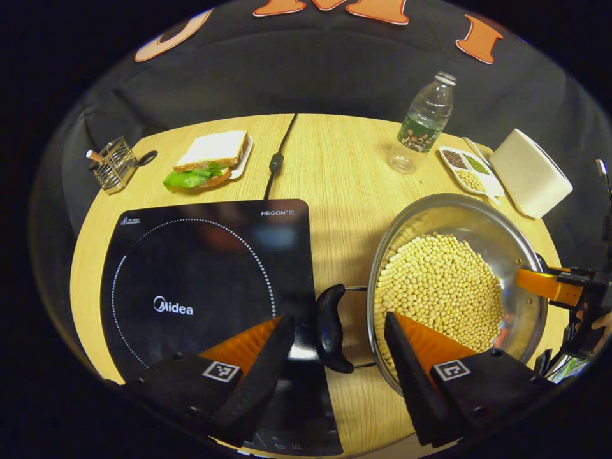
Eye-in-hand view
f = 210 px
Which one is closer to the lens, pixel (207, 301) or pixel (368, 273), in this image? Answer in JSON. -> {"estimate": "pixel (207, 301)"}
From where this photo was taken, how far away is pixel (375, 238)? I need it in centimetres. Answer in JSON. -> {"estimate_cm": 22.9}
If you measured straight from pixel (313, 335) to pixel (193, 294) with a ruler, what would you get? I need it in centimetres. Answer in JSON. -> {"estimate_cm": 11.4}
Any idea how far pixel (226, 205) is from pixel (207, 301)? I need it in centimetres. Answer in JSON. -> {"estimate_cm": 11.7}
